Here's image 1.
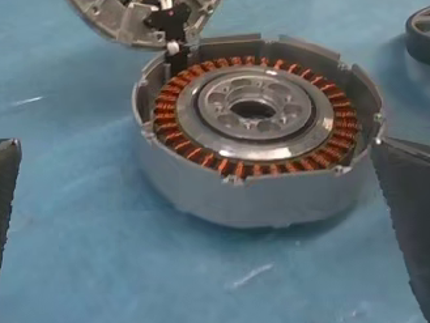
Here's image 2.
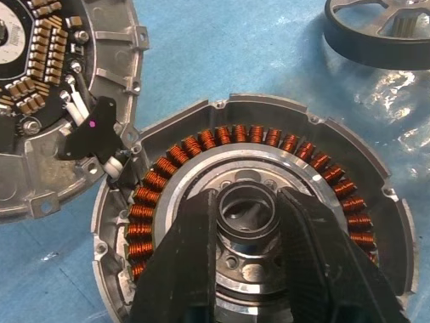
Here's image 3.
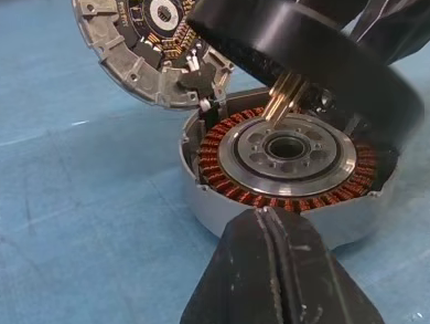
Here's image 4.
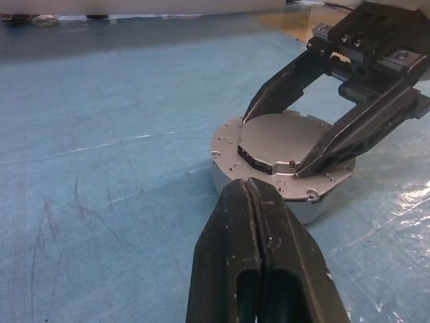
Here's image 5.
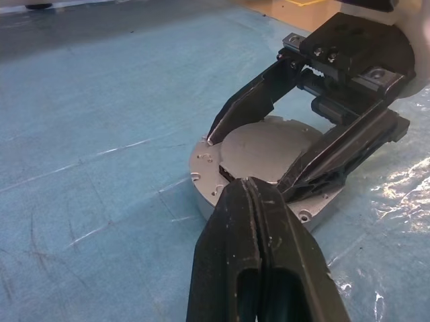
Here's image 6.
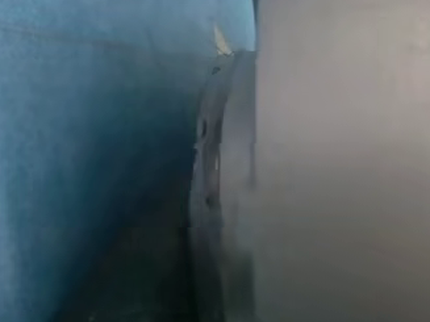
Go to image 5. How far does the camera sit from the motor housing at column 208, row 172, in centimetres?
15.9 cm
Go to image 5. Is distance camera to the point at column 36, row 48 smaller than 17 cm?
nope
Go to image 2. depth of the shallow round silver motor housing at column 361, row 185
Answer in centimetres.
11.2 cm
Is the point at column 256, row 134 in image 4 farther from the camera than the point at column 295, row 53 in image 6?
yep
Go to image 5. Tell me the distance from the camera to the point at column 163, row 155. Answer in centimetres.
22.3 cm
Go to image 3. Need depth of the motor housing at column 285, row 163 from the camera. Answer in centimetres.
18.4 cm
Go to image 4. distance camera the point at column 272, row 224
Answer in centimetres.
6.8 cm
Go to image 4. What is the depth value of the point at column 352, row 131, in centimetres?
14.6 cm
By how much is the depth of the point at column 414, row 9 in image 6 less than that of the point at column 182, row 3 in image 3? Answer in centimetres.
15.6 cm
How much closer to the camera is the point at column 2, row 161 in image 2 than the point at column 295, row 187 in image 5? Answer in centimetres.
4.6 cm
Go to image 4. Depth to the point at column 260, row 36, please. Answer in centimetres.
52.8 cm
